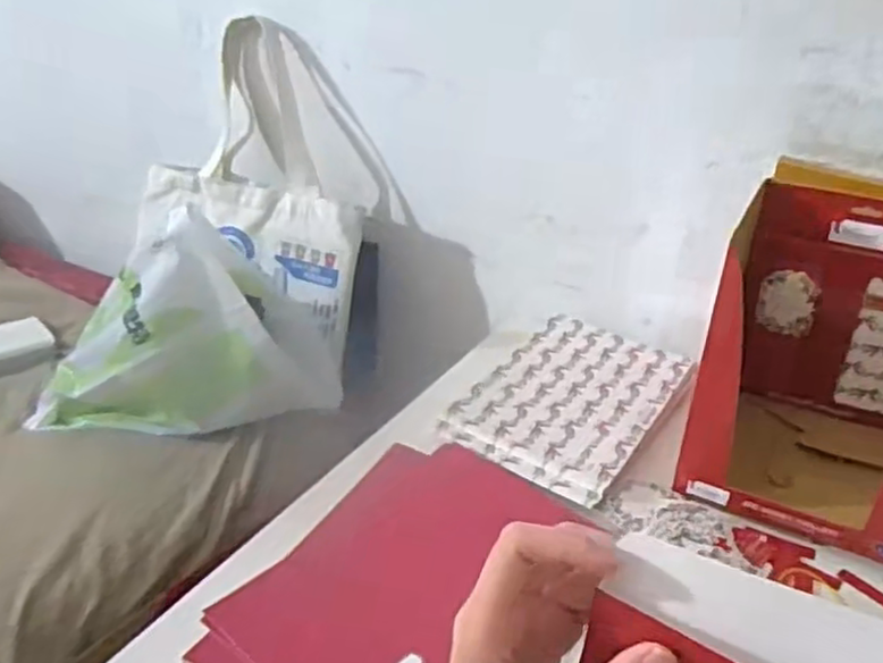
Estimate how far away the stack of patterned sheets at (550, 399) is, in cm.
79.6
